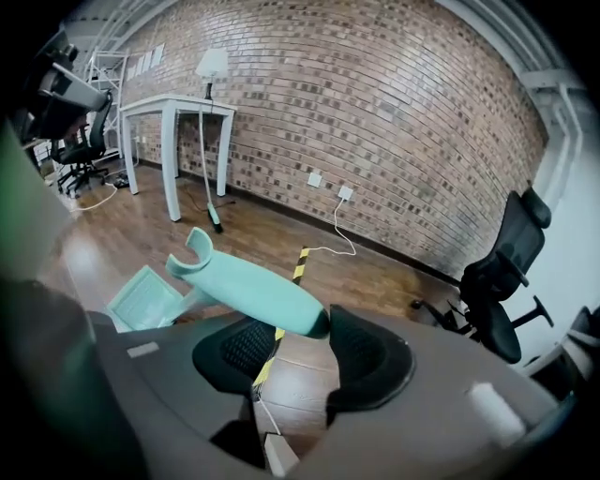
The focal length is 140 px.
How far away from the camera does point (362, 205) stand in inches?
41.11

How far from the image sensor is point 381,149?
2.615 ft

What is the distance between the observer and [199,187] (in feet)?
3.858

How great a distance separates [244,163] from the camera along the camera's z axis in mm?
1055

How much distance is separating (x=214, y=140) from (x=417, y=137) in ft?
5.220

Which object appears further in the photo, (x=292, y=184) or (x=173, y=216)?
(x=292, y=184)

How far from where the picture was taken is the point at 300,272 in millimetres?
795

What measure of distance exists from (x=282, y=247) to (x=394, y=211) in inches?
35.86

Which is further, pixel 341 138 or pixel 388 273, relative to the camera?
pixel 388 273

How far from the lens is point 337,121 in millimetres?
766

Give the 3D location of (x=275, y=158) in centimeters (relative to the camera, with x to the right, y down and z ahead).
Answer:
(-20.4, -59.9, 99.1)

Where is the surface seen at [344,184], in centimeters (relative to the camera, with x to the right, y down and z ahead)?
(31.8, -39.4, 99.0)

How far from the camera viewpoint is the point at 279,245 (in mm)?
924

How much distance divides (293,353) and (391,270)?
1.022 m

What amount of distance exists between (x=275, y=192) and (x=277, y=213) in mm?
183

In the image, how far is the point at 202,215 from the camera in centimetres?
90.4

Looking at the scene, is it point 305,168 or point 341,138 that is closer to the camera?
point 341,138

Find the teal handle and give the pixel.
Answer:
[249, 290]
